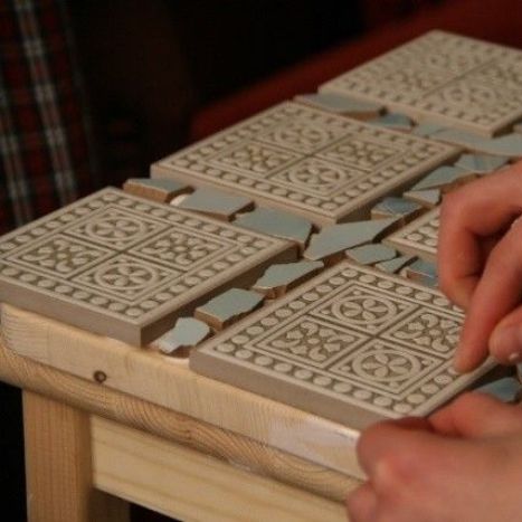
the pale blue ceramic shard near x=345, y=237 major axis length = 1.7 inches
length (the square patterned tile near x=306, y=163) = 5.4 inches
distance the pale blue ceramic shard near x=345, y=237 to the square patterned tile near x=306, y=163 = 3.5 inches
